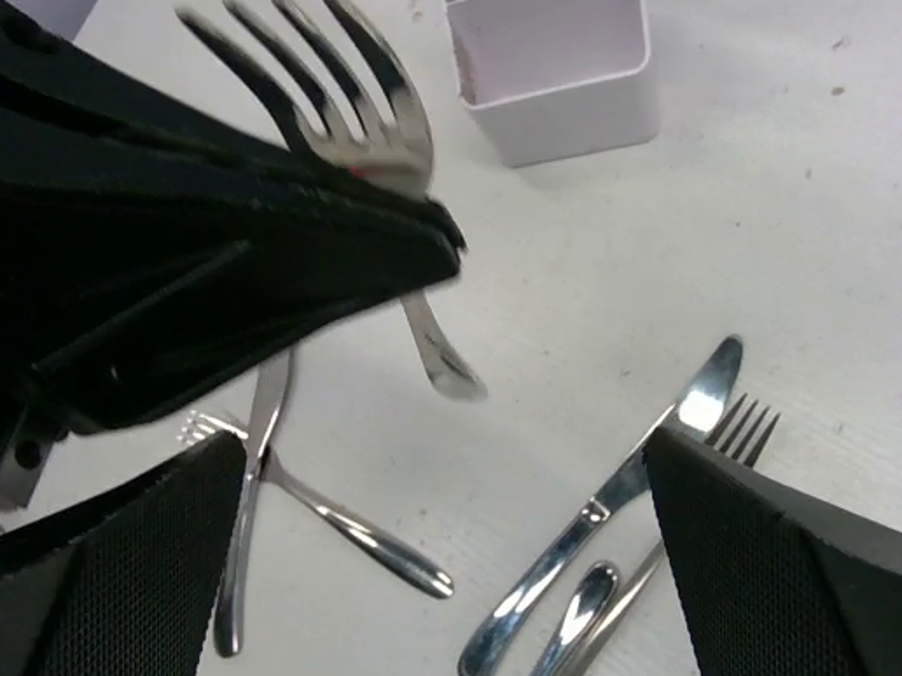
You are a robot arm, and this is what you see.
the silver knife at [696, 411] separation from fingertips: 23 cm
the silver fork at [562, 669] offset from gripper (L/R): 6 cm to the right
forward fingertip travel left to the silver fork at [562, 669]: 1 cm
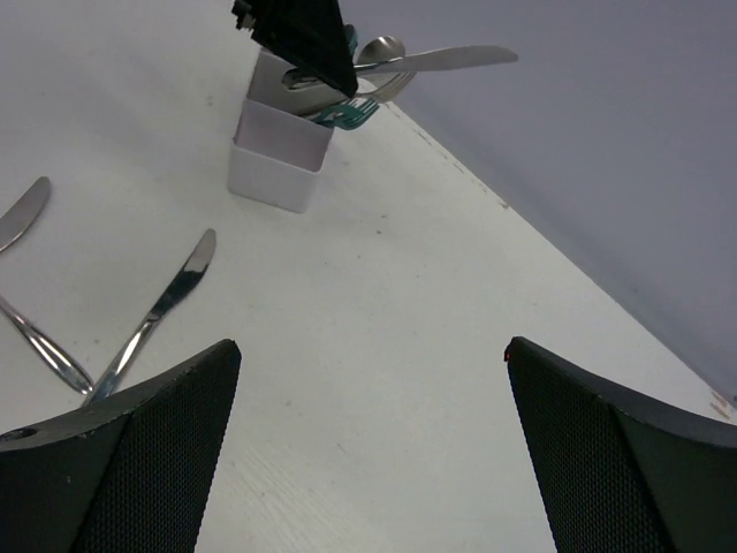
the knife at [192, 271] separation from fingertips: 34 cm
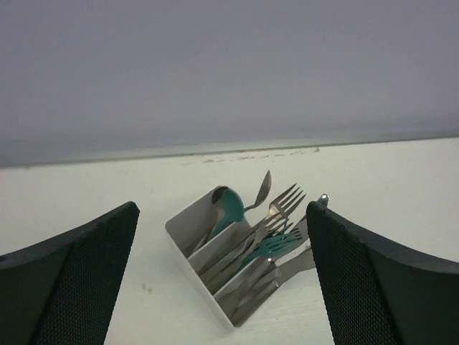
the teal plastic spoon at [233, 206] separation from fingertips: 20 cm
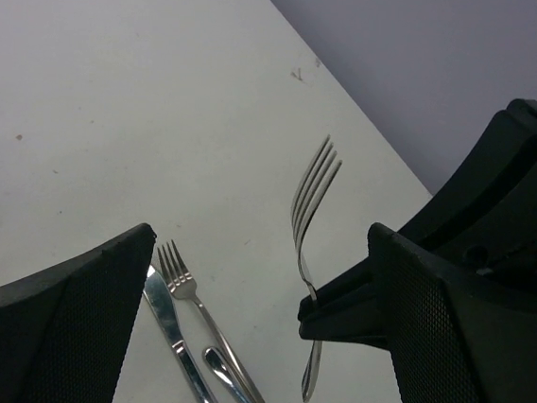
the knife at [158, 295] separation from fingertips: 24 cm
